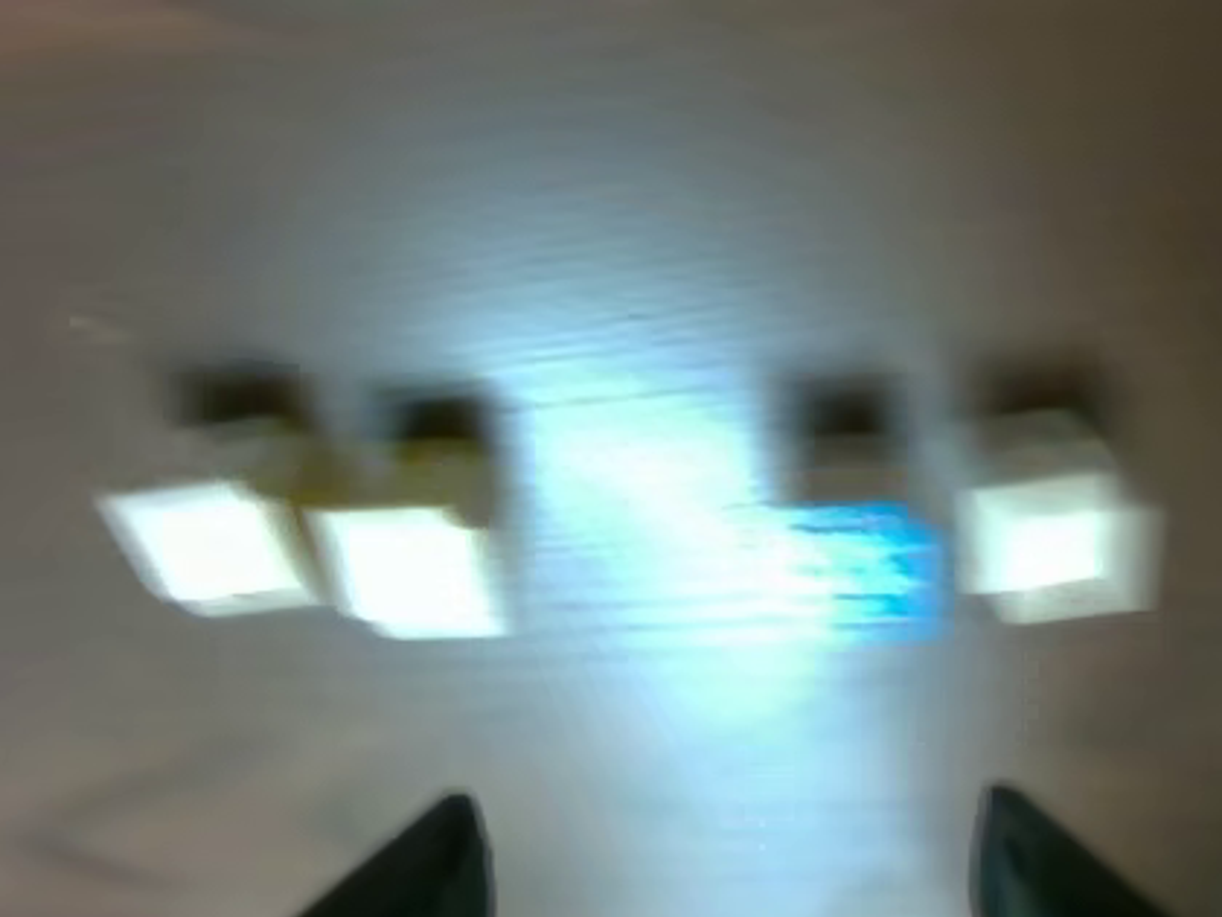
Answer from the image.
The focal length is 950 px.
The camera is 8 inches above the table.
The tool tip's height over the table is 5 inches.
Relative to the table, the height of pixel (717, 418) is 0 inches.
